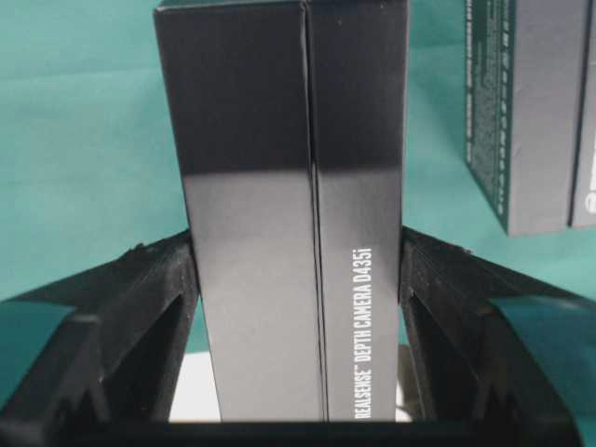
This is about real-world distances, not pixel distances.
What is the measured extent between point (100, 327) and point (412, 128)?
0.314 m

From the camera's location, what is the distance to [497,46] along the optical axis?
297mm

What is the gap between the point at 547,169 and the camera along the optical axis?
0.997 feet

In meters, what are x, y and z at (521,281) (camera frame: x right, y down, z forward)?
(0.043, 0.015, 0.113)

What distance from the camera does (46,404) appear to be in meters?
0.077

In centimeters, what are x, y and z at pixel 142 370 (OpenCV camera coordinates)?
(-3.4, 3.6, 12.6)

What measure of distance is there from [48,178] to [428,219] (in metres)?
0.263

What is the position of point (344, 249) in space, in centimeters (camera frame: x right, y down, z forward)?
(1.1, 1.1, 14.5)

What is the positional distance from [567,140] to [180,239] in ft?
0.740

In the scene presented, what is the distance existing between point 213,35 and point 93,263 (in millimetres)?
339

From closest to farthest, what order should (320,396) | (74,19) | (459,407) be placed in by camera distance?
(459,407)
(320,396)
(74,19)

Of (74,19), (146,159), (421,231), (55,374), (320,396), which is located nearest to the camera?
(55,374)

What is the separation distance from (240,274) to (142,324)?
0.035 m

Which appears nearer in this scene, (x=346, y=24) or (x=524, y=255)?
(x=346, y=24)

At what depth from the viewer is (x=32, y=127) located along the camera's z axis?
37.4 centimetres

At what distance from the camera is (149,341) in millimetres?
132

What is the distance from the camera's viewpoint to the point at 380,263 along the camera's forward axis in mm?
147

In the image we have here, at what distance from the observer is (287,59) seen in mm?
124

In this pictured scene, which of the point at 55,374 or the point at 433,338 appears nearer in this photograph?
the point at 55,374

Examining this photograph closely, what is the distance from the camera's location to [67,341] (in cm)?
8.8

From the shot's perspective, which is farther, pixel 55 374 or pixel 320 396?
pixel 320 396

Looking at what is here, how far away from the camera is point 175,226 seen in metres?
0.412
